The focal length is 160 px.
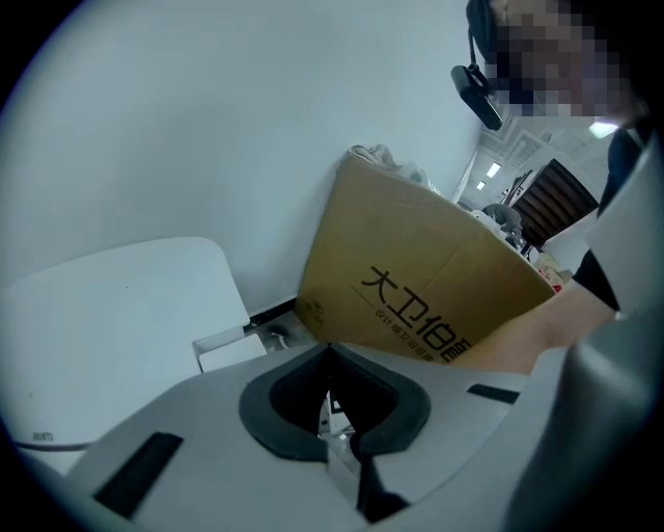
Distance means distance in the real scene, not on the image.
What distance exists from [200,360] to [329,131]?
43.0cm

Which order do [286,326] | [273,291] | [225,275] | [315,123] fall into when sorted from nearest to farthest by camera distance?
1. [225,275]
2. [315,123]
3. [273,291]
4. [286,326]

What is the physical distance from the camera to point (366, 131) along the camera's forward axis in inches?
13.62

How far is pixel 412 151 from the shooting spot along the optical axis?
54.5cm

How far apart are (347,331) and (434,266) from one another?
1.082 ft

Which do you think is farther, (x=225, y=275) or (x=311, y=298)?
(x=311, y=298)

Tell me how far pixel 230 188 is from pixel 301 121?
18.7 centimetres

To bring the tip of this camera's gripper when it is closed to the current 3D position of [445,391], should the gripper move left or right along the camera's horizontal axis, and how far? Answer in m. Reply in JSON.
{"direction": "right", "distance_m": 0.037}

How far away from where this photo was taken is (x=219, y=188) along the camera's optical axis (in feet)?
0.738

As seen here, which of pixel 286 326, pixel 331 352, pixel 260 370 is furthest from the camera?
pixel 286 326

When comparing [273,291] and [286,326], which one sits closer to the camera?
[273,291]

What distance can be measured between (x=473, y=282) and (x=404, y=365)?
0.270m

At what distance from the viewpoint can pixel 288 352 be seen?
0.087 metres

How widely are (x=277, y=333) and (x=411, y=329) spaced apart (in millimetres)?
488

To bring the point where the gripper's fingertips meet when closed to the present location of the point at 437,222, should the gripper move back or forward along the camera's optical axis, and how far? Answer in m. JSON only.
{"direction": "forward", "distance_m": 0.141}

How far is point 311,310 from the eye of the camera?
58.5cm

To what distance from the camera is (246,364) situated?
6.8 centimetres

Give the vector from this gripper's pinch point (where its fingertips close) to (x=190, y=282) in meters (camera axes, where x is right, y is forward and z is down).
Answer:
(-0.139, 0.008, -0.038)

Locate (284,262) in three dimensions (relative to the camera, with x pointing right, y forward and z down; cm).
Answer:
(-14.2, 47.4, -1.1)

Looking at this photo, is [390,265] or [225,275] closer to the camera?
[225,275]

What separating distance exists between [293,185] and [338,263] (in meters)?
0.235

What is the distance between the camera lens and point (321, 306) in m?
0.541

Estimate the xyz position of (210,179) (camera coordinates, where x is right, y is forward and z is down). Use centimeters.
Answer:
(-20.1, 20.4, -14.5)

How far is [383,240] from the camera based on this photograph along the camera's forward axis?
33.3 cm

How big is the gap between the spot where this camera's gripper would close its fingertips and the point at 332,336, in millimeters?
467

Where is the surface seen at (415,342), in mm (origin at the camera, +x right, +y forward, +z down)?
(200, 322, 180)

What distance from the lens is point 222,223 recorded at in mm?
270
